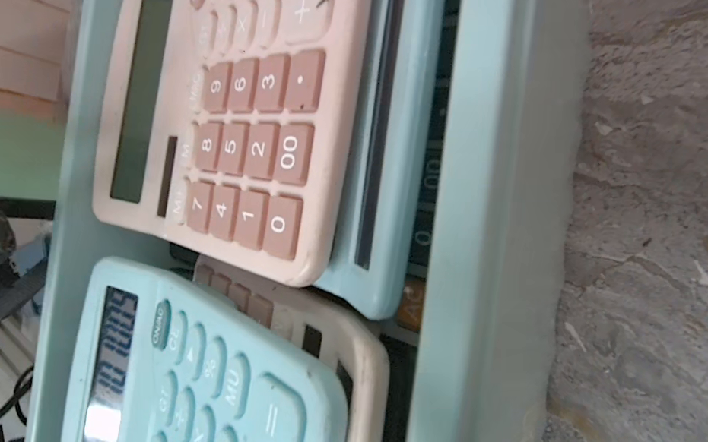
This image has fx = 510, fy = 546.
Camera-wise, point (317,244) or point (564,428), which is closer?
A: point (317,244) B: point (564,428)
A
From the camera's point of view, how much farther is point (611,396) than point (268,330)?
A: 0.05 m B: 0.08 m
B
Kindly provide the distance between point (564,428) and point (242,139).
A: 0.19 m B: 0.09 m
A
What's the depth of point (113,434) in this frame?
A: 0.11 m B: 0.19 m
B
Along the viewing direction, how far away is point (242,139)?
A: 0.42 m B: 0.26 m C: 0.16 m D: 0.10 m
C
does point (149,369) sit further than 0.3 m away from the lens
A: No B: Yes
A
